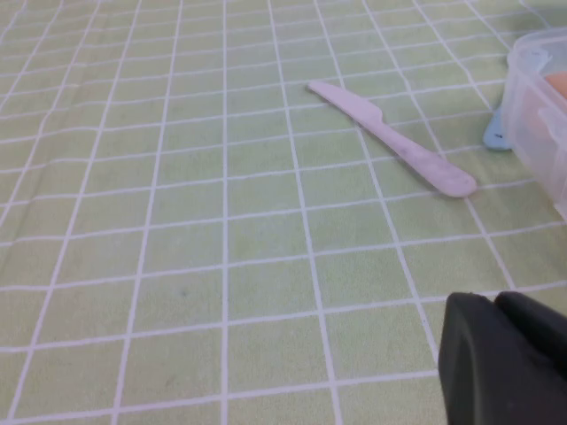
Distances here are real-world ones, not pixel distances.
How much is the distance from the point at [432, 15] to the point at [186, 227]? Round it. Don't use digits.
thirty-four centimetres

which of the point at [432, 15] and the point at [153, 352] does the camera see from farther away
the point at [432, 15]

Calculate the distance from the point at [236, 271] to the point at [191, 328]. Round it. Don't use digits.
four centimetres

What depth would a depth sensor at the camera report for the point at [265, 320]? Round it. Don't use digits.
twenty-seven centimetres

How much is the distance from the point at [265, 320] to the point at [27, 304]? Round it. Don't use digits.
thirteen centimetres

